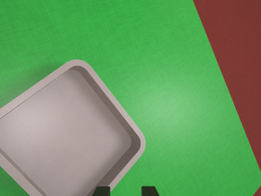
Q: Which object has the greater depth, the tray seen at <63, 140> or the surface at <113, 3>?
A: the surface at <113, 3>
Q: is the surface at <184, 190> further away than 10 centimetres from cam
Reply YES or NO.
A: YES
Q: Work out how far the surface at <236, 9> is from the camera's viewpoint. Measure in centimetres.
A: 32.7 centimetres
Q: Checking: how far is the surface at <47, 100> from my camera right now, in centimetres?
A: 18.2 centimetres
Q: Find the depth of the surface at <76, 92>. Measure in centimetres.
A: 19.5 centimetres
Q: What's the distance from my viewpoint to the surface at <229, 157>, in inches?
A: 11.4 inches
